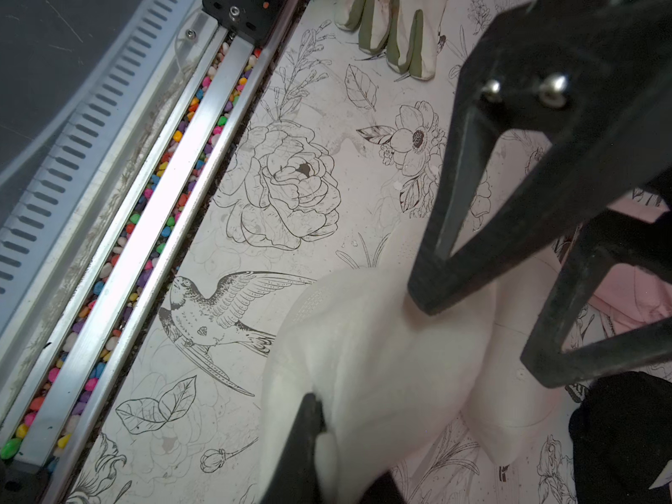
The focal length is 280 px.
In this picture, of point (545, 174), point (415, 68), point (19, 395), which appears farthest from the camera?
point (415, 68)

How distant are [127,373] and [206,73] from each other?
0.933ft

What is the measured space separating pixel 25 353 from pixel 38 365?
0.043ft

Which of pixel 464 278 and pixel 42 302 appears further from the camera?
pixel 42 302

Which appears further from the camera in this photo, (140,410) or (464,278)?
(140,410)

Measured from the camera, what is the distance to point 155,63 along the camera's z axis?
10.81 inches

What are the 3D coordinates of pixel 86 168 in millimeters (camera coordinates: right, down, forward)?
(-226, -71, 250)

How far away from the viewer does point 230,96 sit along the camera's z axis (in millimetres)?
297

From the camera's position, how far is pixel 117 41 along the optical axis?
0.873 feet

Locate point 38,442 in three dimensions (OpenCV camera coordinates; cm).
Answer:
(-24.4, 14.5, 22.8)

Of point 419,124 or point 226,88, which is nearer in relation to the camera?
point 226,88

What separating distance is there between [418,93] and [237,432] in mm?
415

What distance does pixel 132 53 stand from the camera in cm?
26.9

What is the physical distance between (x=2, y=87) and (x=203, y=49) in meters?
0.173

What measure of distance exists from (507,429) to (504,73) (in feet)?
0.890

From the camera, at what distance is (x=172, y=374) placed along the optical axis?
0.852ft

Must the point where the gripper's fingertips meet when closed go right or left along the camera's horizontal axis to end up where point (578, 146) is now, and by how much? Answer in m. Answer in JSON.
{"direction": "right", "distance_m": 0.049}

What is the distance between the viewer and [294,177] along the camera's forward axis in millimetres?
309

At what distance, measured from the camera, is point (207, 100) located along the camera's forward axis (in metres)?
0.289

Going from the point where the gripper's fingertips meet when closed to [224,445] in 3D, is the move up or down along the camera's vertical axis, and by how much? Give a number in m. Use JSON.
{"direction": "down", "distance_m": 0.120}

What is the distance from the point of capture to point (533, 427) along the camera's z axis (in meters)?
0.243

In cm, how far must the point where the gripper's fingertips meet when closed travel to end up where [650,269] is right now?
12.9

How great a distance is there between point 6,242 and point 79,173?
0.248 feet

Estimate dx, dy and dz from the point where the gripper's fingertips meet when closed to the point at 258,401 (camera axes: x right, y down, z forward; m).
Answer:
(-0.075, 0.088, 0.182)

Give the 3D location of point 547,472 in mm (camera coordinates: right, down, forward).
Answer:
(266, 259, 367)

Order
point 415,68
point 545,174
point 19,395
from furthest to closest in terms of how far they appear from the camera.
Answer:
point 415,68 > point 19,395 > point 545,174

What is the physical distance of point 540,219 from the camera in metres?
0.064
